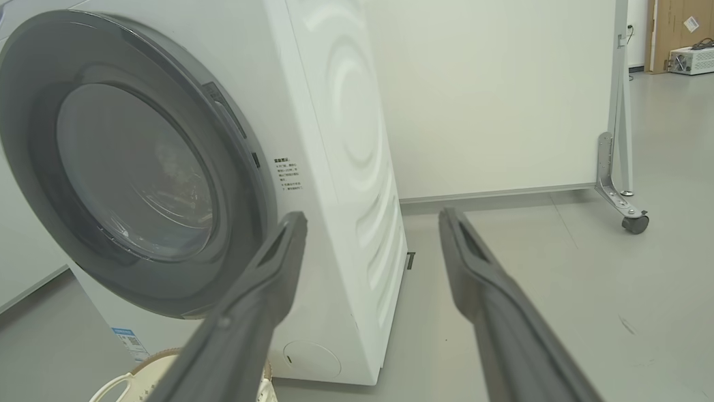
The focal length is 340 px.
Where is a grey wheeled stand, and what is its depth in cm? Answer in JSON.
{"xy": [635, 222], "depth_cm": 86.8}
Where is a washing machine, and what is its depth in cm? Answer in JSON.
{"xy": [159, 49], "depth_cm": 37.4}
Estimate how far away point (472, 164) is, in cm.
106.7
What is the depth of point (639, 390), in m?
0.521
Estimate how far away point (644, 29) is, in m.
2.322
